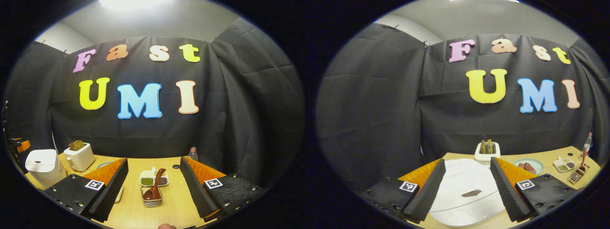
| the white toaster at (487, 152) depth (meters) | 0.52 |
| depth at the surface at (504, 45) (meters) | 0.71 |
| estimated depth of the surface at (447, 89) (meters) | 0.94 |
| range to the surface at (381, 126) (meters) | 0.65 |
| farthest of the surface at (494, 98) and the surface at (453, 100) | surface at (453, 100) |
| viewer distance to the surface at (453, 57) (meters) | 0.95 |
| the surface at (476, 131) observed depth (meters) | 0.85 |
